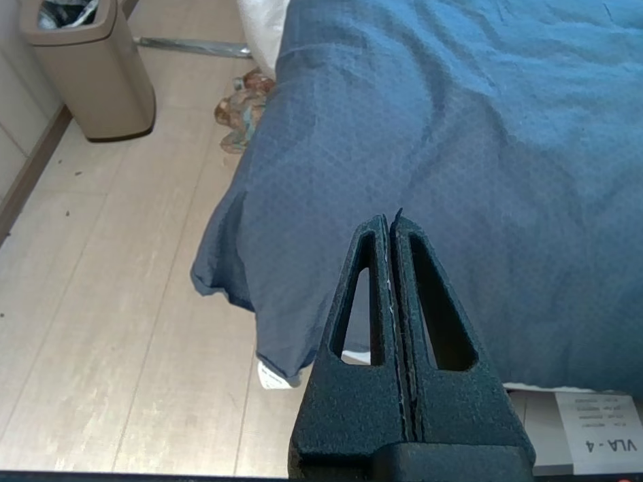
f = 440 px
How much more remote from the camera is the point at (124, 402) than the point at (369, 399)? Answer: 0.769 m
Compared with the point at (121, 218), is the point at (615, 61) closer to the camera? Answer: yes
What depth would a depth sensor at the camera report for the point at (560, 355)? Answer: 0.402 m
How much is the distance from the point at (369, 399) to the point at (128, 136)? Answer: 1.235 m
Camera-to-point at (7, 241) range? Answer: 1.023 m
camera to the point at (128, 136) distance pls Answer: 1.166 m
